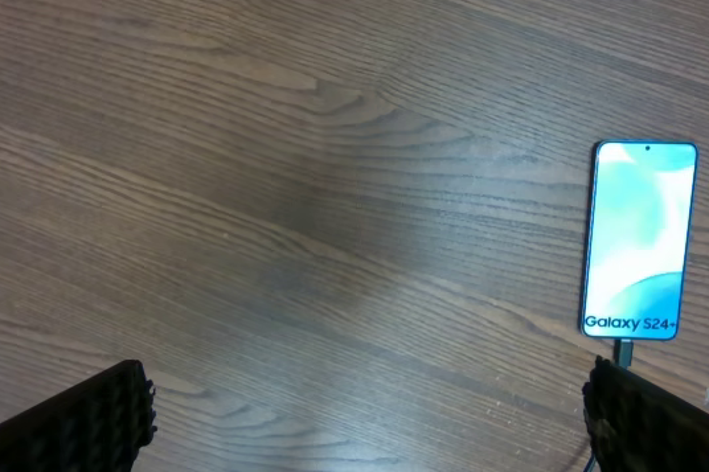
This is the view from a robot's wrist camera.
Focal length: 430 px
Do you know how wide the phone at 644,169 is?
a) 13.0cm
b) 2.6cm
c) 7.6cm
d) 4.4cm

c) 7.6cm

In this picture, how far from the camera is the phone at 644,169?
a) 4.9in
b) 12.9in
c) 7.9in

b) 12.9in

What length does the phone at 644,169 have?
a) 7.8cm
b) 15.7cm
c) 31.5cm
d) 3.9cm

b) 15.7cm

